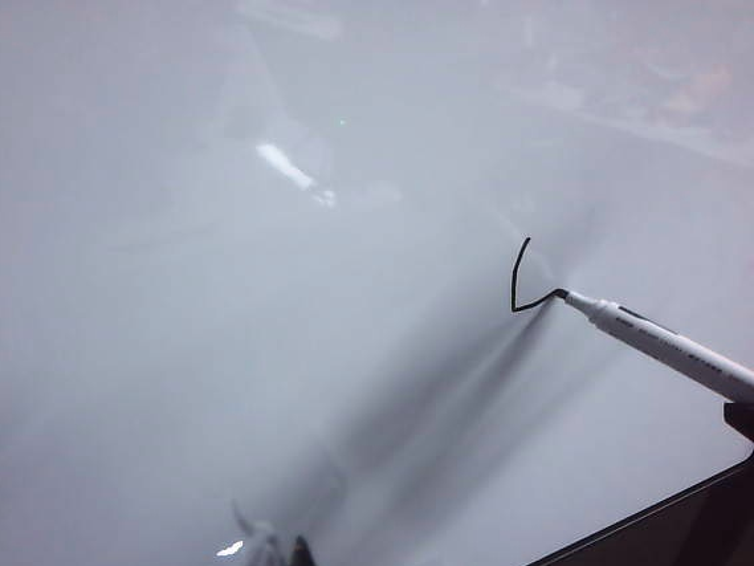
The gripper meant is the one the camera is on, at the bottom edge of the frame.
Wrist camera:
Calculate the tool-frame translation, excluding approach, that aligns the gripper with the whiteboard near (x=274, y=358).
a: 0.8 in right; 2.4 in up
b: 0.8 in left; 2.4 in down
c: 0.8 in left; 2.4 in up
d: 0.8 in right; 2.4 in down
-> b
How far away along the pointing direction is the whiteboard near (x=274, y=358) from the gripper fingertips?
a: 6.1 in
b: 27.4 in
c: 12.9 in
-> a
